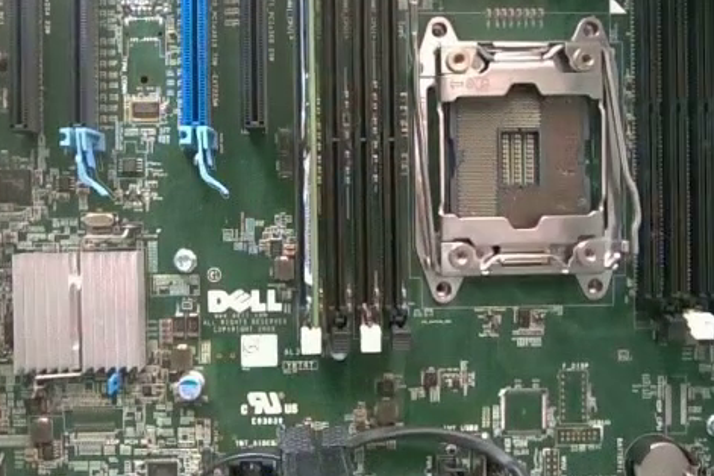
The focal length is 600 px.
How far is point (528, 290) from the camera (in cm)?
21.8
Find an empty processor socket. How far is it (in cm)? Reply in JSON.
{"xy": [528, 158], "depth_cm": 21.7}
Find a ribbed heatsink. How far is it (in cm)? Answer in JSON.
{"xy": [78, 311], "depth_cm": 21.0}
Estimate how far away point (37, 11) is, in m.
0.211
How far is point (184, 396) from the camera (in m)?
0.210
